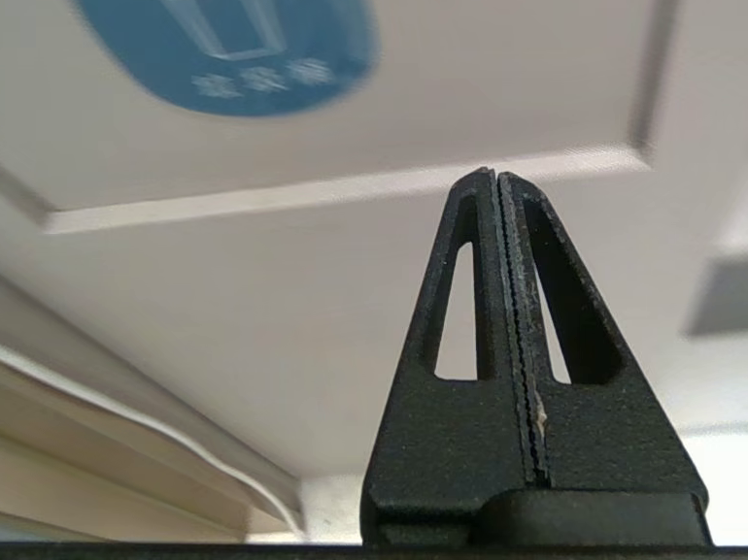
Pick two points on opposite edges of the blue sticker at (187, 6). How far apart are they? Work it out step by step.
Physical size ≈ 9.7 cm
Edges: (77, 6), (368, 6)
Apparent size = 368 − 77 = 291 px
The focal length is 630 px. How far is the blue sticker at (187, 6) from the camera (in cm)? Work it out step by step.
Depth = focal length × physical size / apparent size = 630 × 9.7 / 291 = 21.0 cm
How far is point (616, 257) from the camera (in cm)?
36.0
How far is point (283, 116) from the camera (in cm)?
26.1
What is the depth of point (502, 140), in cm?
28.4
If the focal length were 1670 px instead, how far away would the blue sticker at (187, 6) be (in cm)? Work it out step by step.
Depth = focal length × physical size / apparent size = 1670 × 9.7 / 291 = 55.7 cm
